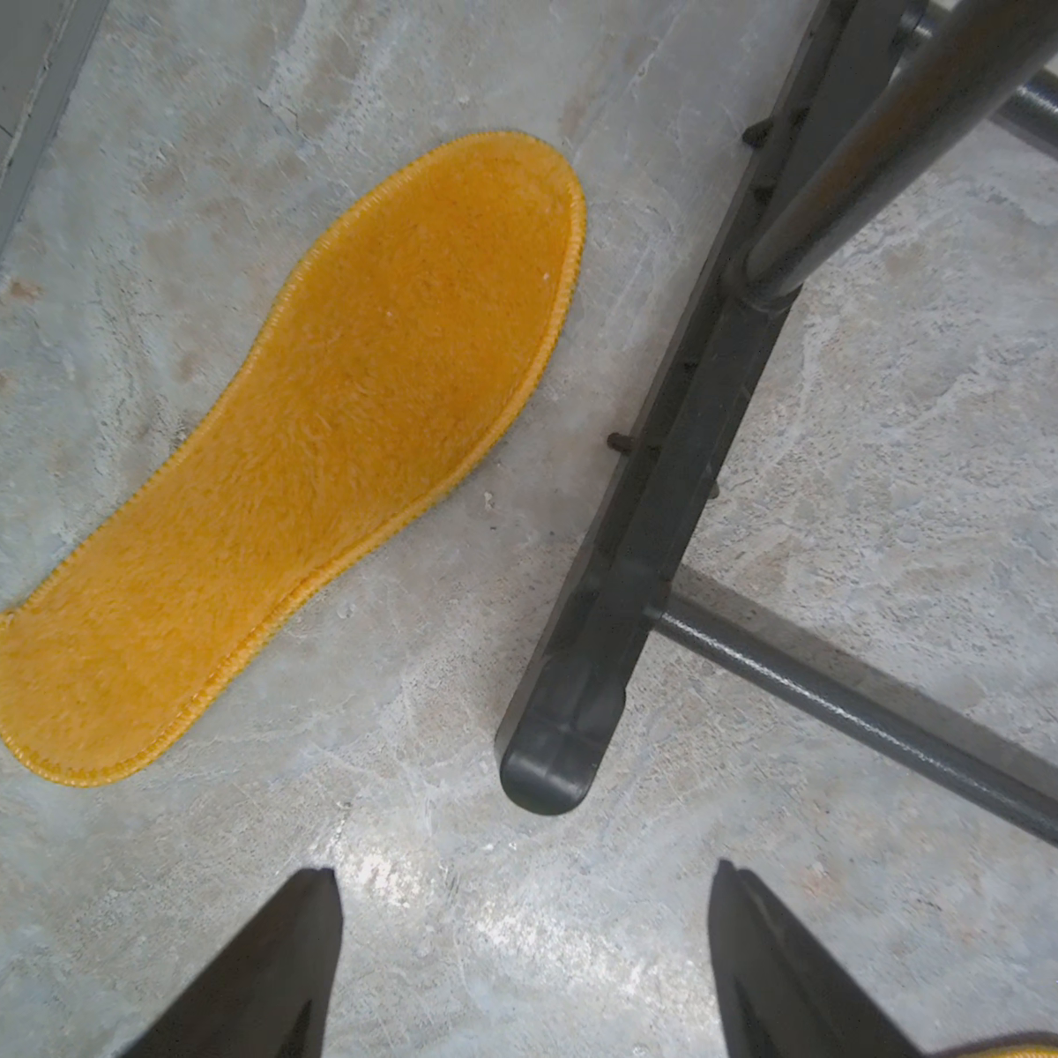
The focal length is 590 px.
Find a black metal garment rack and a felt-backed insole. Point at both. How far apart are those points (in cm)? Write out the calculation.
Black metal garment rack: at (863, 122), depth ≈ 11.4 cm
Felt-backed insole: at (387, 376), depth ≈ 18.4 cm
Gap across the image ≈ 11.2 cm
Depth gap = 18.4 - 11.4 = 7.0 cm
Distance = √(gap across the image² + depth gap²) = √(11.2² + 7.0²) = 13.2 cm
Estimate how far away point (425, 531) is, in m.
0.189
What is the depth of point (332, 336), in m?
0.183
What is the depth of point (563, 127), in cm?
18.9
